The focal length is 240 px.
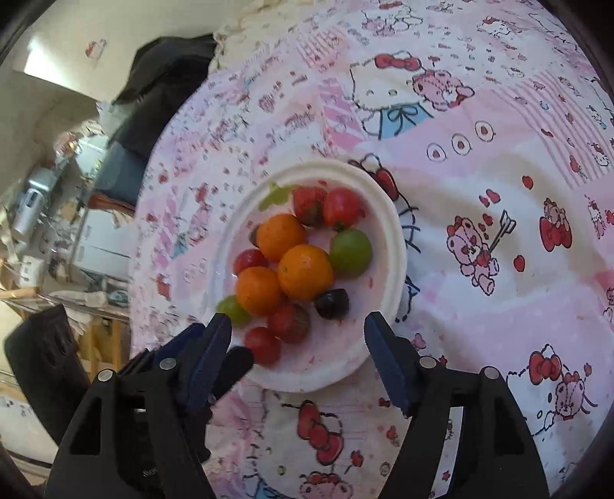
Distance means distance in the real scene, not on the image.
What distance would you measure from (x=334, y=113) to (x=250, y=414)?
1.008 ft

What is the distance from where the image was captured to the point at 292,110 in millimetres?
263

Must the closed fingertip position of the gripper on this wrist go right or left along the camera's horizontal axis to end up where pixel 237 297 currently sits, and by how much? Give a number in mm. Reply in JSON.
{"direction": "left", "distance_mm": 53}

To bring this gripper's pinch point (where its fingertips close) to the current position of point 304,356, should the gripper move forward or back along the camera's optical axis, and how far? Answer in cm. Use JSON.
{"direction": "forward", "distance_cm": 4.6}

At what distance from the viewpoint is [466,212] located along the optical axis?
11.7 centimetres

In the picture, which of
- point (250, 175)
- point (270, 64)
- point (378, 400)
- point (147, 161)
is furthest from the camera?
point (147, 161)

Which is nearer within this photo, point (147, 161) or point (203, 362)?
point (203, 362)

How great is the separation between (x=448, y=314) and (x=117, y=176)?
2.141 feet

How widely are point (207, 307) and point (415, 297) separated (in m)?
0.224

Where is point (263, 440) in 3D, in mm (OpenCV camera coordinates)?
(-31, 170, 168)

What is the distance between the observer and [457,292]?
0.393 feet

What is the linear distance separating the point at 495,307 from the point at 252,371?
0.186 metres

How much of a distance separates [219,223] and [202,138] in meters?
0.249

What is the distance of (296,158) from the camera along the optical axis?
0.223 meters

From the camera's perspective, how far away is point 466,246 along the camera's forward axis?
0.120 meters

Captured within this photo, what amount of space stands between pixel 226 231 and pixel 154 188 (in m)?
0.287

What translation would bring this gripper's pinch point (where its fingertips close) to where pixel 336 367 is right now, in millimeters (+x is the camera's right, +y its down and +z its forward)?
(25, 38, 13)

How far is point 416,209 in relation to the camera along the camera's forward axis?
0.145 m

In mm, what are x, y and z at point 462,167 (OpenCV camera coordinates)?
(108, -57, 119)

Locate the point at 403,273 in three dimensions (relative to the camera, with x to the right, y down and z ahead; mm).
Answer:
(63, 11, 129)

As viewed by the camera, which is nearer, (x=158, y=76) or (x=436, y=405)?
(x=436, y=405)

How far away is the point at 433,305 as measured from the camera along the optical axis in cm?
12.4

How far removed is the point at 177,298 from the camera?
0.300 meters

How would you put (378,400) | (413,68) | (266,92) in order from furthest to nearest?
(266,92)
(413,68)
(378,400)

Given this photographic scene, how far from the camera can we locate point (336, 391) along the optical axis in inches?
5.92

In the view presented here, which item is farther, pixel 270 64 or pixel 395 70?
pixel 270 64

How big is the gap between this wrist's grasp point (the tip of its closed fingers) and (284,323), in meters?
0.048
